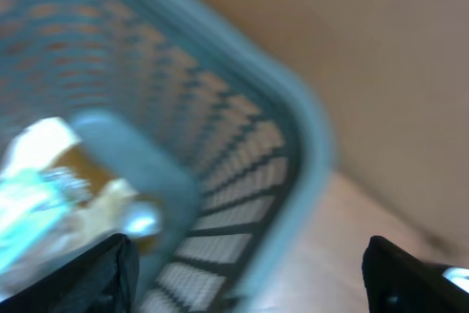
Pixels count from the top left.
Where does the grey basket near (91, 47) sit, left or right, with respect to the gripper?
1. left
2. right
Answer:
1. left
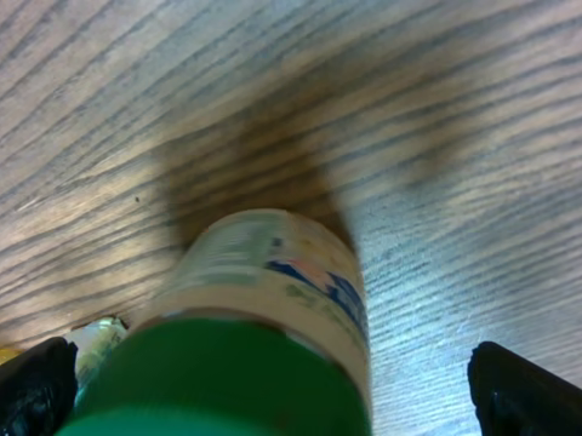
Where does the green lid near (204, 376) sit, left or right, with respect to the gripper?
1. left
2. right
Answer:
1. left
